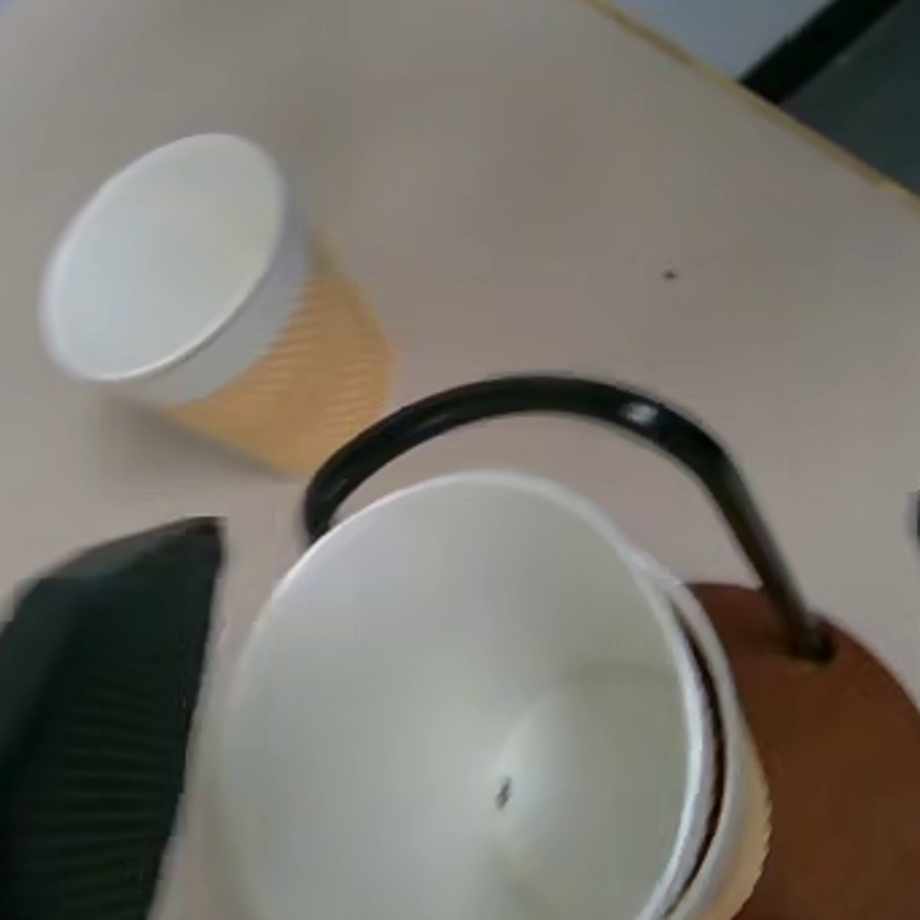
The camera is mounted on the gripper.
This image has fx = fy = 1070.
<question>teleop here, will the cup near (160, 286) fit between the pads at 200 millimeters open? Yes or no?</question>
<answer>yes</answer>
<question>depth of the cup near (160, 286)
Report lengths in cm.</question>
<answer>around 26.9 centimeters</answer>
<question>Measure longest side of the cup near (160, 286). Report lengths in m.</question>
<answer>around 0.096 meters</answer>
